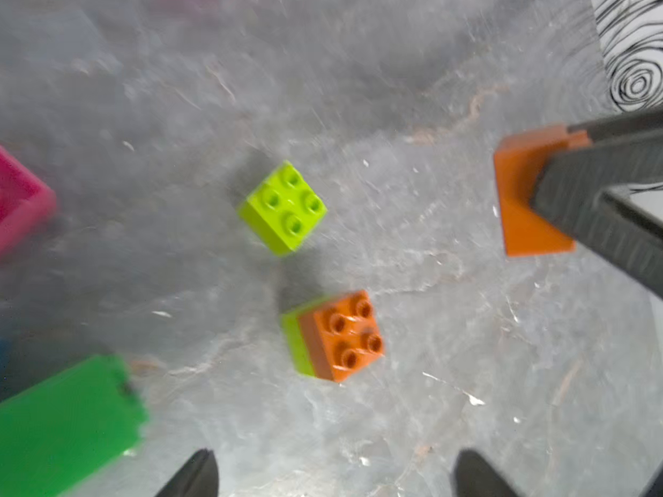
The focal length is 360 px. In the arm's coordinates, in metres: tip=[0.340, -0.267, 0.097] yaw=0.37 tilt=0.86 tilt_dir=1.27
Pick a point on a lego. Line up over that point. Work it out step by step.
Lego: pixel (282, 209)
Spot straight below the gripper: (221, 407)
Gap right in the image ≈ 0.019 m
Gap up in the image ≈ 0.087 m
Image right, in the arm's axes = (cos(yaw), sin(yaw)) = (cos(0.37), sin(0.37)) = (0.932, 0.362)
Image up, in the arm's axes = (-sin(yaw), cos(yaw)) = (-0.362, 0.932)
Move = gap right × image right + gap up × image up = 0.019 × (0.932, 0.362) + 0.087 × (-0.362, 0.932) = (-0.014, 0.088) m
Goal = tip + move = (0.340, -0.267) + (-0.014, 0.088) = (0.326, -0.179) m
Length of the move = √((-0.014)² + 0.088²) = 0.089 m
Lined up to begin with (within 0.02 m)? 0.089 ≥ 0.02, so no
